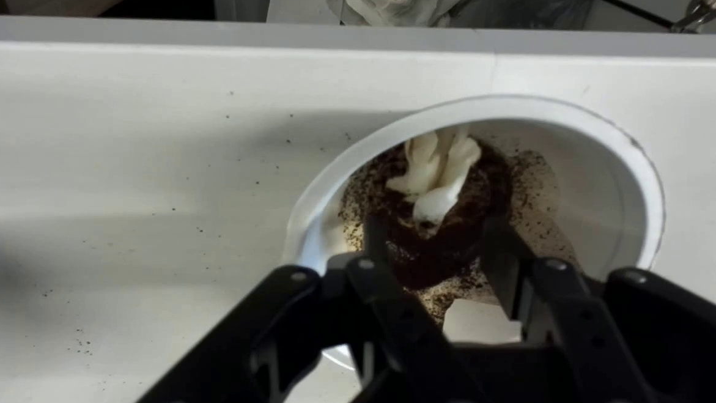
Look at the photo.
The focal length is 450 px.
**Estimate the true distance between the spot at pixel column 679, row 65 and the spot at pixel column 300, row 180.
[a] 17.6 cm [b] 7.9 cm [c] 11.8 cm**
a

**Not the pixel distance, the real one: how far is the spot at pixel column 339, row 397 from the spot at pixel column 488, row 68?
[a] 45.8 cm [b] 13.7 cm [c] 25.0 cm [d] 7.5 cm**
c

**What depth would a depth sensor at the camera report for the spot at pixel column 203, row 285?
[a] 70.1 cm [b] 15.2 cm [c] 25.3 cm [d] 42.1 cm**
c

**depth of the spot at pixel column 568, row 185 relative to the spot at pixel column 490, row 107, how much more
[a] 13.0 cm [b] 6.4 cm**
b

